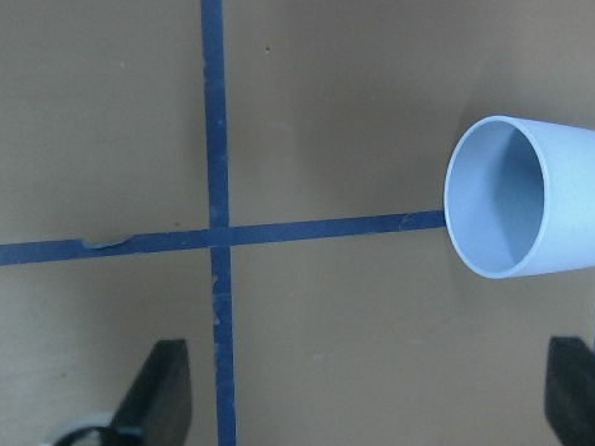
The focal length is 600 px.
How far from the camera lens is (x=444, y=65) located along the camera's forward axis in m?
0.30

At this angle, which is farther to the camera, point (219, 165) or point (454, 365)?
point (454, 365)

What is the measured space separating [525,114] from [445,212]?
0.238ft

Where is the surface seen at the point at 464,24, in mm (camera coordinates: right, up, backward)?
(86, 102, -300)

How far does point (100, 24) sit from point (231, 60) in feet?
0.19

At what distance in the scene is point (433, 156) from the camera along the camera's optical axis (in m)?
0.32

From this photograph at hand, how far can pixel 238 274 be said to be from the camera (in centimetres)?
30.7

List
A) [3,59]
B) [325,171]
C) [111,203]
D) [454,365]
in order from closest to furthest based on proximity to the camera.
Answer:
[3,59] → [111,203] → [325,171] → [454,365]

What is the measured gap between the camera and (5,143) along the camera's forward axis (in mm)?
266

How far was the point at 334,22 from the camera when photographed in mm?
285

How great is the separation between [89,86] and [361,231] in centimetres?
15.0

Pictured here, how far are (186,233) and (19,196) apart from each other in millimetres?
76

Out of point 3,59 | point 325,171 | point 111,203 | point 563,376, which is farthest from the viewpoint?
point 325,171

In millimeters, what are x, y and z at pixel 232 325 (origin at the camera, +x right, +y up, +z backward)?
(-34, -53, -313)

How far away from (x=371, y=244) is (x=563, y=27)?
0.16 meters

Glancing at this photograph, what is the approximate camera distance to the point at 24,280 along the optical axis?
0.28 meters

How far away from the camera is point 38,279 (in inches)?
11.21

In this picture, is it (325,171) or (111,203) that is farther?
(325,171)

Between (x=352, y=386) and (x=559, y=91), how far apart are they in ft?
0.66

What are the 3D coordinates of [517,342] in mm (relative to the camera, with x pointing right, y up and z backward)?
(134, -73, -360)

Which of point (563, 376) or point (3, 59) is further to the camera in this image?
point (3, 59)

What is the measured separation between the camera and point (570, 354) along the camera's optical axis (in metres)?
0.13

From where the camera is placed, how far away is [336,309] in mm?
325
